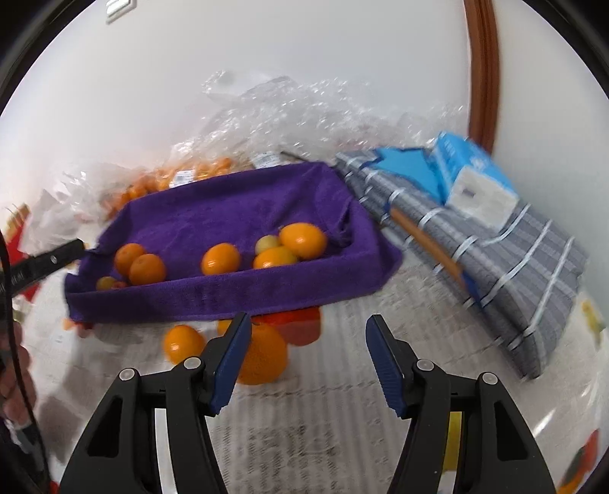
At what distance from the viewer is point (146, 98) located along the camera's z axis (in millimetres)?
322

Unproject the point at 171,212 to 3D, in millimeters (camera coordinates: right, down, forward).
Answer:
(-207, -69, 305)

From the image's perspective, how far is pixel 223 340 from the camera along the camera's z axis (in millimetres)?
89

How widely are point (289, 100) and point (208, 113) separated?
16.5cm

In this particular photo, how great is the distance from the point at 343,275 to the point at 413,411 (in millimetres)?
116

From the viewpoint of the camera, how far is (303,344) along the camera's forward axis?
6.23 inches

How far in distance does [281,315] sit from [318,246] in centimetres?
6.3

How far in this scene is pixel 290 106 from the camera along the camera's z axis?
0.368 metres

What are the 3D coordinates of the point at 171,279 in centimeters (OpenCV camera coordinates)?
(-13.7, 2.1, 20.6)

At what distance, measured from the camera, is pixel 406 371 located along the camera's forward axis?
72 millimetres

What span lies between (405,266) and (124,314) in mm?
268

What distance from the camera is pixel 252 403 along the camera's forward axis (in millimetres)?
127

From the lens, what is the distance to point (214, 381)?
0.220 feet

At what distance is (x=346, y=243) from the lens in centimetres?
21.4

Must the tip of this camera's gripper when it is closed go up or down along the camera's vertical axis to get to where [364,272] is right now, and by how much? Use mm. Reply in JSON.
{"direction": "up", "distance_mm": 26}

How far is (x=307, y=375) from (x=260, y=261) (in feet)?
0.303

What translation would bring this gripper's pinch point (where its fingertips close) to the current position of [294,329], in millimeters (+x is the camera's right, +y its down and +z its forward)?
(-11, 16, 38)

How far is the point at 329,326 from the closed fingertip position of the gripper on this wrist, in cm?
4.3

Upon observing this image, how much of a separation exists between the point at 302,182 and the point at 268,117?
190 mm

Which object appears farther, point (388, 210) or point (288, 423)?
point (388, 210)

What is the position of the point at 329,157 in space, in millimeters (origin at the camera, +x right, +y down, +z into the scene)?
(32, -162, 348)

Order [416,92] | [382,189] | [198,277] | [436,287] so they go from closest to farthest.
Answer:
[198,277], [436,287], [382,189], [416,92]

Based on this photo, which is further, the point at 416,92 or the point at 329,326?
the point at 416,92

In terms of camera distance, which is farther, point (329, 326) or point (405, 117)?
point (405, 117)

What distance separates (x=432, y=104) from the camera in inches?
15.23

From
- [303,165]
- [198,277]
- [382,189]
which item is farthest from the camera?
[303,165]

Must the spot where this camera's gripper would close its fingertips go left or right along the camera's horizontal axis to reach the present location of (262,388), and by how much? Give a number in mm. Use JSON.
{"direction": "left", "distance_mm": 32}
